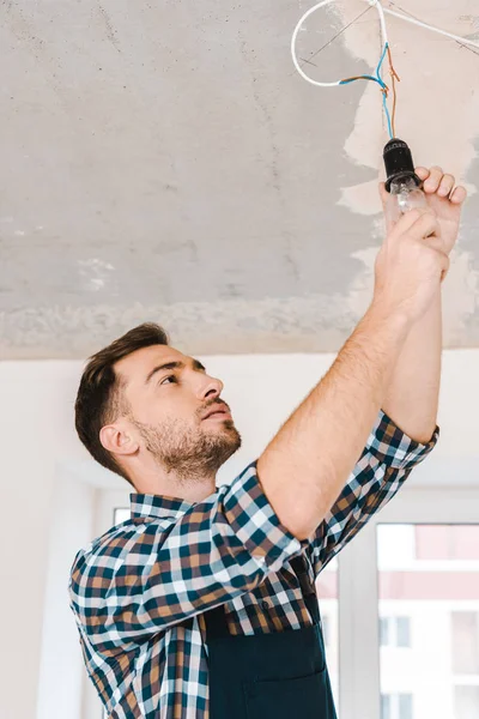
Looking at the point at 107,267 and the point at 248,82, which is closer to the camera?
the point at 248,82

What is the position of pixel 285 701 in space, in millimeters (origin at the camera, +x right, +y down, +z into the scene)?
(63, 467, 1115)

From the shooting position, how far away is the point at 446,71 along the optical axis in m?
1.39

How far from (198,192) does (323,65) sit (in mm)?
465

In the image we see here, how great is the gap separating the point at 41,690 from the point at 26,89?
1723mm

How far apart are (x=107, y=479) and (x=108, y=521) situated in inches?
7.2

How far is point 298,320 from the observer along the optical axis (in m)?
2.36

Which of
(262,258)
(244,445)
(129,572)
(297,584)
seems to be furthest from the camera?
(244,445)

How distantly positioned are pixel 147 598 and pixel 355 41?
91cm

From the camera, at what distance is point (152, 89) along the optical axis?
1.43 meters

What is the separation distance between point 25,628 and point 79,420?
1101 mm

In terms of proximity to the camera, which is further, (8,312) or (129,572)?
(8,312)

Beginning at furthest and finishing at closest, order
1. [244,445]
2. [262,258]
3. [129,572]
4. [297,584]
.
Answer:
[244,445] > [262,258] > [297,584] > [129,572]

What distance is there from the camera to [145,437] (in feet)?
4.70

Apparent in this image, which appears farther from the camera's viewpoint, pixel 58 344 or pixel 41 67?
pixel 58 344

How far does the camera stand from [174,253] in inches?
78.9

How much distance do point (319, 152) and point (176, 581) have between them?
938 millimetres

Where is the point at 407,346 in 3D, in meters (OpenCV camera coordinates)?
(0.25, -0.02, 1.22)

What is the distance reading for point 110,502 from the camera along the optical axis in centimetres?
287

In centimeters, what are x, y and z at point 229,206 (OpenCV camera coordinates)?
(-2, -34, 180)

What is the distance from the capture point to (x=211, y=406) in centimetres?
143

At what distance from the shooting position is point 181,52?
1.35 m

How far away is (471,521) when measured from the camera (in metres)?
2.74
